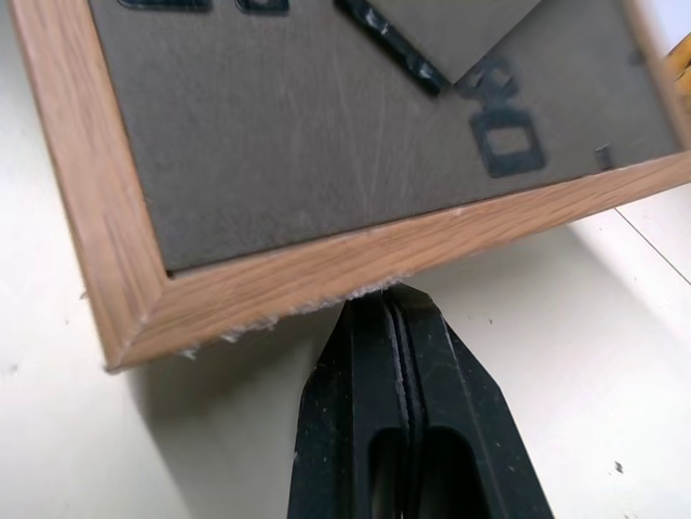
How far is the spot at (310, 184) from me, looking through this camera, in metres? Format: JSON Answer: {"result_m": 0.072}
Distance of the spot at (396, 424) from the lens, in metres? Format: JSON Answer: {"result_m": 0.058}
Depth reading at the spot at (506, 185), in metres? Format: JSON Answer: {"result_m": 0.092}
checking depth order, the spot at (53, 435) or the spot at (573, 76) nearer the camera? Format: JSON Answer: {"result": "spot at (53, 435)"}
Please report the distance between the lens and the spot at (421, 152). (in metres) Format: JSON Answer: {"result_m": 0.084}
